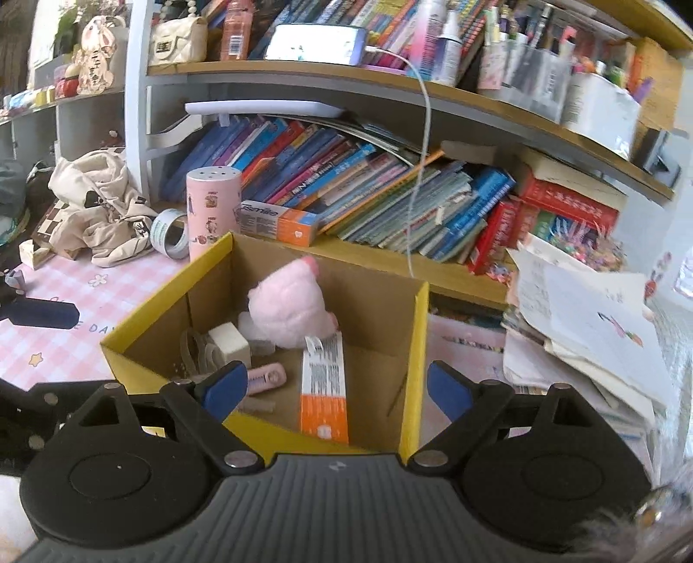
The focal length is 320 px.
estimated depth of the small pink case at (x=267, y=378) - 331 millimeters
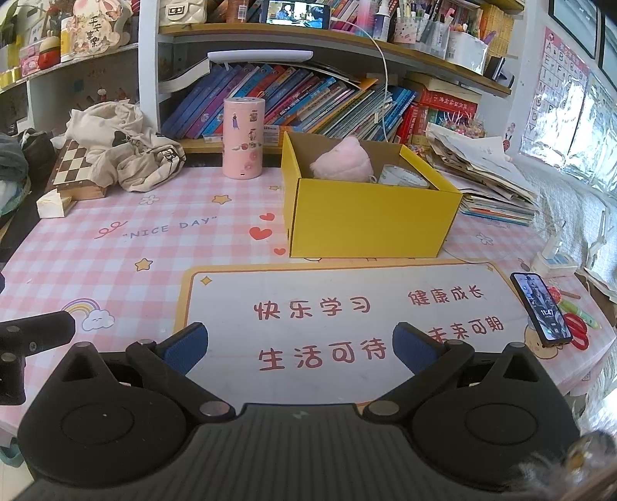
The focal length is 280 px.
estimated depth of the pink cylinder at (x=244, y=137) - 527 millimeters
